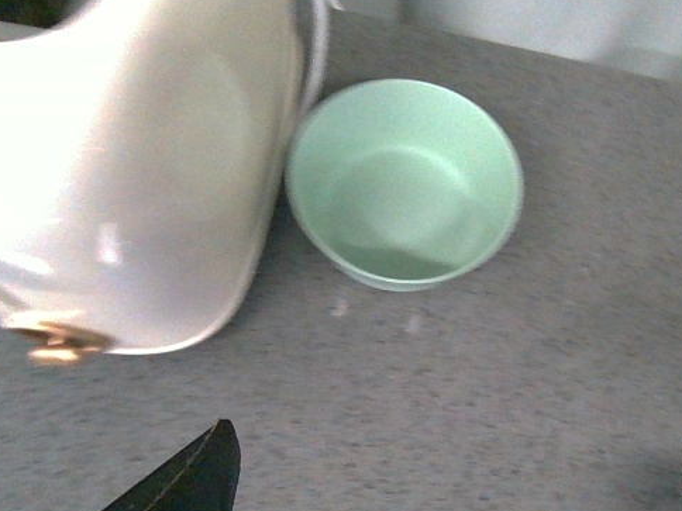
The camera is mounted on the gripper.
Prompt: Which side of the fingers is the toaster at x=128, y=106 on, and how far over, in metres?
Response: Looks like 0.091 metres left.

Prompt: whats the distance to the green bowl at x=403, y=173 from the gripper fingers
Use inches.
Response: About 10.5 inches straight-line.

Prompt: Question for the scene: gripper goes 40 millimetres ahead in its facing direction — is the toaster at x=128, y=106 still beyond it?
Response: yes

